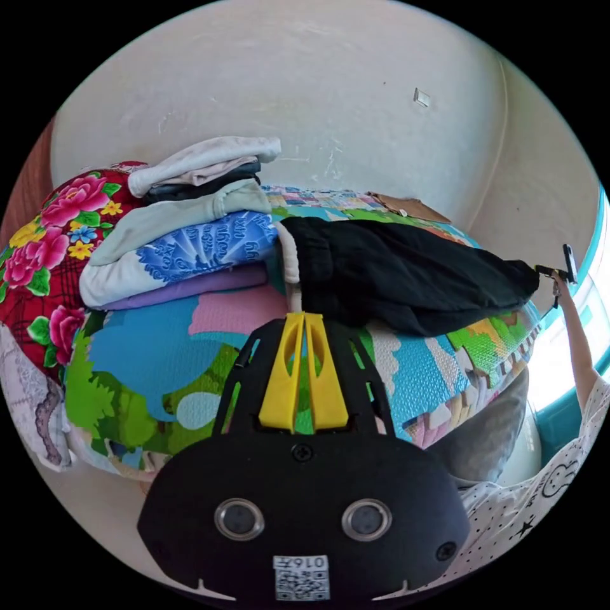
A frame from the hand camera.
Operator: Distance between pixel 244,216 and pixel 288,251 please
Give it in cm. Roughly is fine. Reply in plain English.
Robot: Just about 10 centimeters.
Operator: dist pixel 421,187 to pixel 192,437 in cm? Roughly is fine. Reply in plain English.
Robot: Estimated: 156 centimeters.
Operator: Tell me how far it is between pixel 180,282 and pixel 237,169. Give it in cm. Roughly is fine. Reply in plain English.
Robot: My estimate is 40 centimeters.
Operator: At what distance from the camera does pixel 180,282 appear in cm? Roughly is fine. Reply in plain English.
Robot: That's 26 centimeters.
